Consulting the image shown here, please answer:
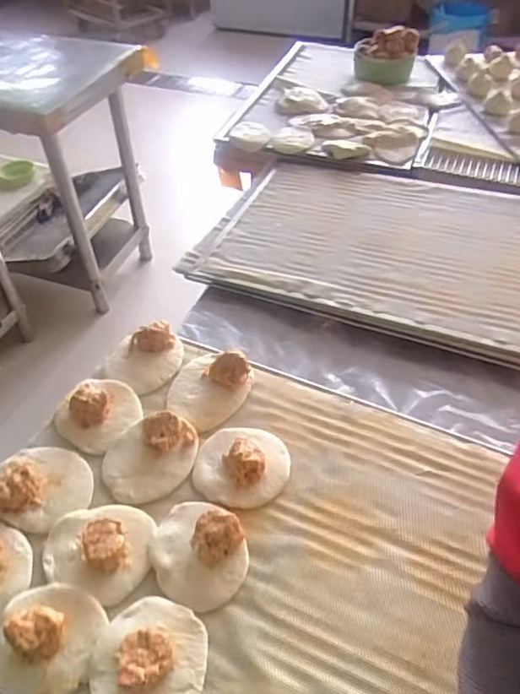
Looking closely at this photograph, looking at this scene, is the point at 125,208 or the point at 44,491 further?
the point at 125,208

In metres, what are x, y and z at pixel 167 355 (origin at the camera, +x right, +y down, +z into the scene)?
(-0.116, 0.011, 0.692)

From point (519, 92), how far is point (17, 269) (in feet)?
5.017

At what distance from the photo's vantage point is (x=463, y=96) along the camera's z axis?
1.234 m

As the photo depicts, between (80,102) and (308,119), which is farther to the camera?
(80,102)

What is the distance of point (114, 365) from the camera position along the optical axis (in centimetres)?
67.7

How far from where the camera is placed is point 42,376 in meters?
1.972

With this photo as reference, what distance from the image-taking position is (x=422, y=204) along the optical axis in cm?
98.3

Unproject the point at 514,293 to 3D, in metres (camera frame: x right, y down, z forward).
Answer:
(0.370, -0.078, 0.802)

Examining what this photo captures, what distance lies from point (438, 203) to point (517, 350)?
0.364 m

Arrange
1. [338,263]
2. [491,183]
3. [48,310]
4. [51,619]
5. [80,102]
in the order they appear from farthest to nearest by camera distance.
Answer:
[48,310] > [80,102] > [491,183] > [338,263] > [51,619]

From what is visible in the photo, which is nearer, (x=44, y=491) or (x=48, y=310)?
(x=44, y=491)

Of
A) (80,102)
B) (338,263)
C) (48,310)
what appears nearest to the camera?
(338,263)

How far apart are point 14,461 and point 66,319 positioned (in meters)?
1.455

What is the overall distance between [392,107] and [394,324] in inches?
27.10

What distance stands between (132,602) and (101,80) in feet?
4.995

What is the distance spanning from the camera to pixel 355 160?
1085 mm

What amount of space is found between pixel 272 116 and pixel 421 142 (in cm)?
33.7

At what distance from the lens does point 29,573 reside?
0.504 metres

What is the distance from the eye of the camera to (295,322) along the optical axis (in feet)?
2.736

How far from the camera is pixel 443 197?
0.993m

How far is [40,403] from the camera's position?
199.0 centimetres

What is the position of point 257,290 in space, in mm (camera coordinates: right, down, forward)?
(-5, -87, 842)
